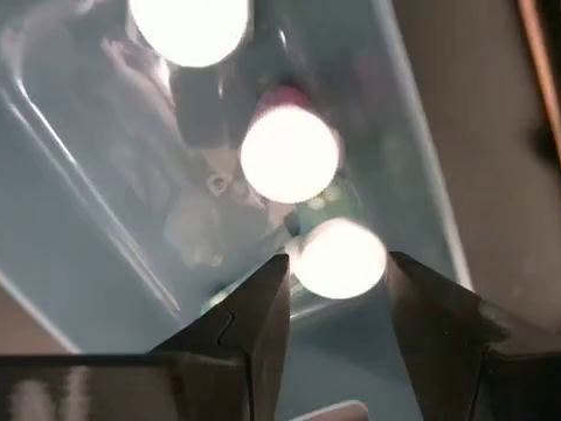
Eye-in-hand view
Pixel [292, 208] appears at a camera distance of 178 mm.
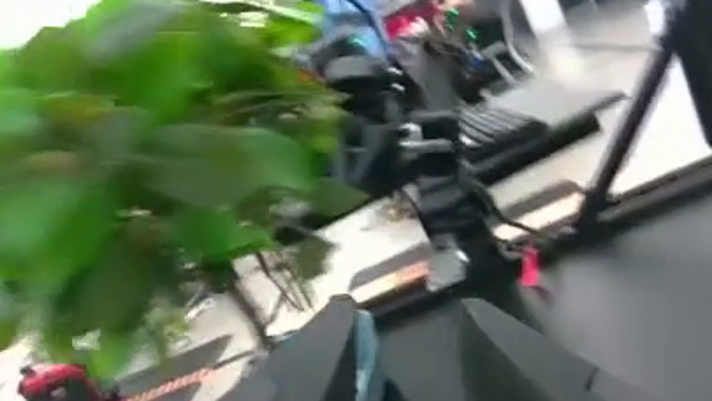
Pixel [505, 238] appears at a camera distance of 724 mm.
